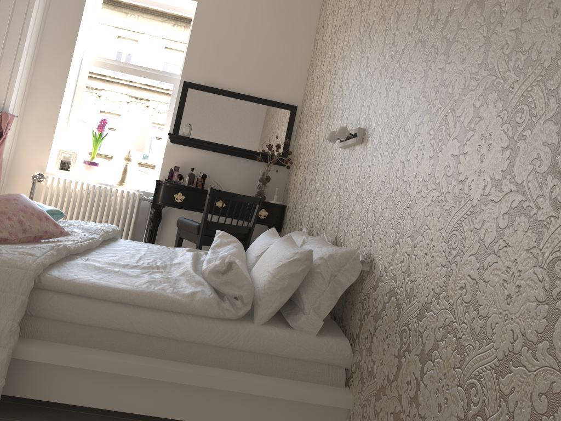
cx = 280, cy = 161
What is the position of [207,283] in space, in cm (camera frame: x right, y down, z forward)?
(-27, 45, 179)

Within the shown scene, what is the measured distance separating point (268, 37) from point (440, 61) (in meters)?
3.16

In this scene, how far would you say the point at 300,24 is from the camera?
453 centimetres

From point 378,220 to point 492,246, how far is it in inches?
29.4

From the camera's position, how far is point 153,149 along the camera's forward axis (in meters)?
4.56

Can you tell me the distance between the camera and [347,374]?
174cm

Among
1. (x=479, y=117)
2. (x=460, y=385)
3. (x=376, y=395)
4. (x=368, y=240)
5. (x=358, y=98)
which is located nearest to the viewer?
(x=460, y=385)

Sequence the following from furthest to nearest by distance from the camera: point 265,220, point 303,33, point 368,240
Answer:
point 303,33 → point 265,220 → point 368,240

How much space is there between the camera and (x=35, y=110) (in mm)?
4200

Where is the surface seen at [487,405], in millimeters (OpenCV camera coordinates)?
(397, 468, 929)

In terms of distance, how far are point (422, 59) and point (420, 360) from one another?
38.0 inches

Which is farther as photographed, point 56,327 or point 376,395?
point 56,327

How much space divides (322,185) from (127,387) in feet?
5.18

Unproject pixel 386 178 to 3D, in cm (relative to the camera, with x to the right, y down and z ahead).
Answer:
(39, 6, 176)

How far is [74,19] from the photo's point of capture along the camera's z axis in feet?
14.0

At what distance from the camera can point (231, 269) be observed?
67.5 inches

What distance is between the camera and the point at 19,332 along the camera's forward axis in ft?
5.15

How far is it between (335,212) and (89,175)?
271 cm

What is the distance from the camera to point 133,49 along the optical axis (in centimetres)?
461

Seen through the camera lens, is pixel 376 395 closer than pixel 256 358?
Yes

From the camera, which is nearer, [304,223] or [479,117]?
[479,117]

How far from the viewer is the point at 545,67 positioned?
97 centimetres

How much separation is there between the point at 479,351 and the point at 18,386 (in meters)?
1.39
